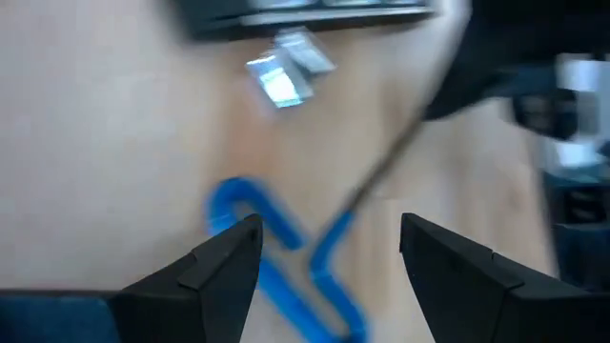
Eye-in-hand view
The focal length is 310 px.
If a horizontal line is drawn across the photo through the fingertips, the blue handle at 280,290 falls below it.
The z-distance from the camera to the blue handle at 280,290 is 14 cm.
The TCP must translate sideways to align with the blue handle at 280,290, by 2 cm left.
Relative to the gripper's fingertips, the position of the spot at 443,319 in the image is lower.
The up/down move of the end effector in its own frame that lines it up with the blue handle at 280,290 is 4 cm down.
